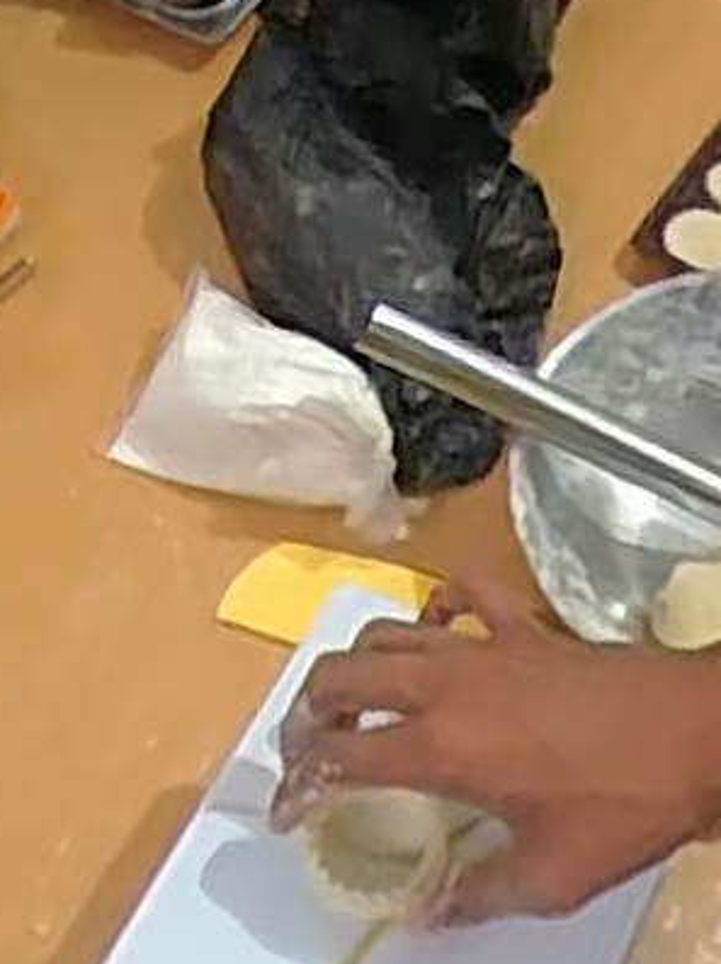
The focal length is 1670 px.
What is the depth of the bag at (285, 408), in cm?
83.4
